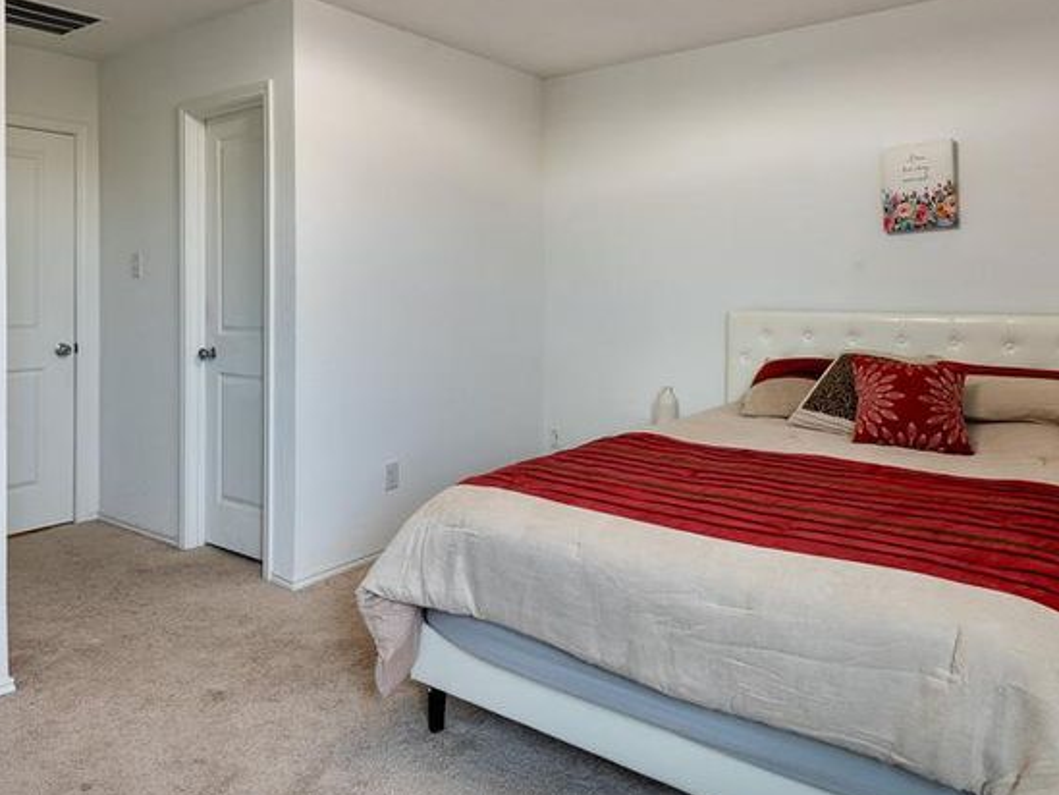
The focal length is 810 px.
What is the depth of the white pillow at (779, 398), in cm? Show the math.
Endpoints: (737, 411), (814, 380)
Physical size ≈ 33.9 cm
Size in pixels = √((814 − 737)² + (411 − 380)²) = 83 px
Distance = focal length × physical size / size in pixels = 810 × 33.9 / 83 = 330.8 cm
